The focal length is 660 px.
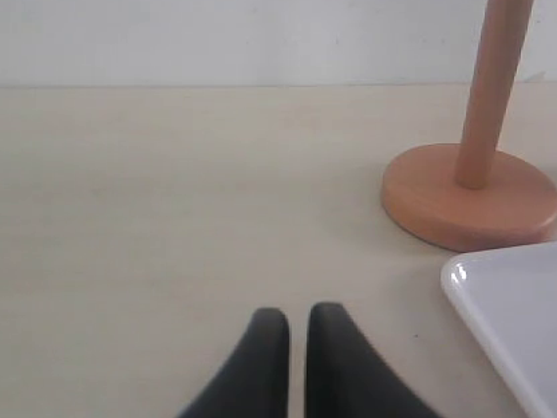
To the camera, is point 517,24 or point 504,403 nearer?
point 504,403

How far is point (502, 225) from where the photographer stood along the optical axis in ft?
1.445

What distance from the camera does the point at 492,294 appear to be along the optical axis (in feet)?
1.327

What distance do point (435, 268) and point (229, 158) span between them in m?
0.204

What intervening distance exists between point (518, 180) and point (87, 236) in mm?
314

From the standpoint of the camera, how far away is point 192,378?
0.346m

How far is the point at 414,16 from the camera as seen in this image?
651 millimetres

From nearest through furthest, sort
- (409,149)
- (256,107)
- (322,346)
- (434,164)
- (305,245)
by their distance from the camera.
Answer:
(322,346) → (305,245) → (434,164) → (409,149) → (256,107)

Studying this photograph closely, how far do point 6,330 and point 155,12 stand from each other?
361mm

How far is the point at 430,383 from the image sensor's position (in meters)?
0.345

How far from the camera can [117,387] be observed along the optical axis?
1.115ft

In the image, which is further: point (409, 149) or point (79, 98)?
point (79, 98)

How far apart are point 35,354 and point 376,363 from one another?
1.014 feet

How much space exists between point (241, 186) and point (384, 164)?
0.407 ft

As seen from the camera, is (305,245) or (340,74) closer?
(305,245)

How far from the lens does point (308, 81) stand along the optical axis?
0.681 meters

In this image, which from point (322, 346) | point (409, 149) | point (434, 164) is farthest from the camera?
point (409, 149)

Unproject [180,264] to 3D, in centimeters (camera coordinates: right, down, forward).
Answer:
(-6.3, 3.6, 42.7)

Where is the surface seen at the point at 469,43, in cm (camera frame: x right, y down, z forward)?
(19.5, -16.9, 67.1)

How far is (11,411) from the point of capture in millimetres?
327

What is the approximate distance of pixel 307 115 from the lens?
2.043ft

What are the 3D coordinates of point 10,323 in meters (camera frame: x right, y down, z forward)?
(-0.151, 0.065, 0.380)

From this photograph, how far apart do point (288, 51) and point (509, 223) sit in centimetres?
31.1
